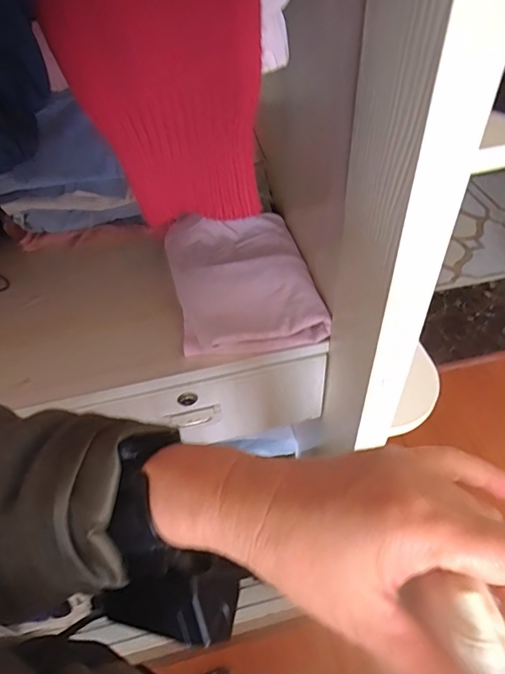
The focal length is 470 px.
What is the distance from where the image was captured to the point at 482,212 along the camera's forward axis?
1.836 m

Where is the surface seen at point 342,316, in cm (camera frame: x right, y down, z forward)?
(9.8, -2.3, 51.0)

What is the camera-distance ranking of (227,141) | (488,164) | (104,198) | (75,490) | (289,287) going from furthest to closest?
(104,198), (289,287), (488,164), (227,141), (75,490)

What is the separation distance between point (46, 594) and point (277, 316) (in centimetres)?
35.7

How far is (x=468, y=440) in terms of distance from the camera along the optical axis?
1368 mm

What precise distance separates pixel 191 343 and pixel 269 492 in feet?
1.133

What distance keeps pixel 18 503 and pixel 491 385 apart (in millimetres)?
1439

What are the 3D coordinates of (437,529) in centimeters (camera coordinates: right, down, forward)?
(6.4, 6.7, 16.2)

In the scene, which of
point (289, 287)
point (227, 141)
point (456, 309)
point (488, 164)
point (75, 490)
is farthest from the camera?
point (456, 309)

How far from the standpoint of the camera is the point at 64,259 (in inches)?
25.48

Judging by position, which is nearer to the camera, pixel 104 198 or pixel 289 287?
pixel 289 287

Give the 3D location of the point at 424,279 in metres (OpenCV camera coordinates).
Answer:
(0.130, -0.044, 0.353)

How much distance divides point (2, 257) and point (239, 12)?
1.783 feet

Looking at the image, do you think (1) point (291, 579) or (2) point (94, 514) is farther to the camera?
(2) point (94, 514)

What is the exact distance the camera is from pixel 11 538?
0.216 metres

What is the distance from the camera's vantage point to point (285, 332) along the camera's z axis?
20.54 inches

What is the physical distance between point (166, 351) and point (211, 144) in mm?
305

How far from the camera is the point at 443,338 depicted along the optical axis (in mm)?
1473

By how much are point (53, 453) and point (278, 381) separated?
0.349 meters

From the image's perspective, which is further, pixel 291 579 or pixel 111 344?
pixel 111 344

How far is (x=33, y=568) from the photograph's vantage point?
0.219 metres

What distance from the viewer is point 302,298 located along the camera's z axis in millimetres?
529

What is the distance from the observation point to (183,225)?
59.4 centimetres
